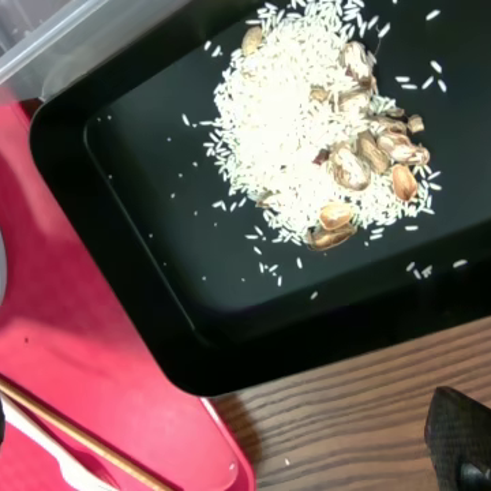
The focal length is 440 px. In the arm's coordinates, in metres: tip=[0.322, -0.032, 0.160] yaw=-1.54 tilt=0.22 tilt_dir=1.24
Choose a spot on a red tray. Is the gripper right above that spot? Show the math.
Red tray: at (64, 347)
Where the gripper would land: (277, 208)
Gap right in the image ≈ -0.150 m
Gap up in the image ≈ -0.116 m
Image right, in the arm's axes = (cos(yaw), sin(yaw)) = (cos(-1.54), sin(-1.54)) = (0.031, -1.000)
Image up, in the arm's axes = (-sin(yaw), cos(yaw)) = (1.000, 0.031)
Move = gap right * image right + gap up * image up = -0.150 * (0.031, -1.000) + (-0.116) * (1.000, 0.031) = (-0.121, 0.146) m
Goal = tip + move = (0.322, -0.032) + (-0.121, 0.146) = (0.201, 0.114) m
Length of the move = sqrt((-0.121)^2 + 0.146^2) = 0.190 m
Lined up (within 0.02 m)? 0.190 >= 0.02, so no
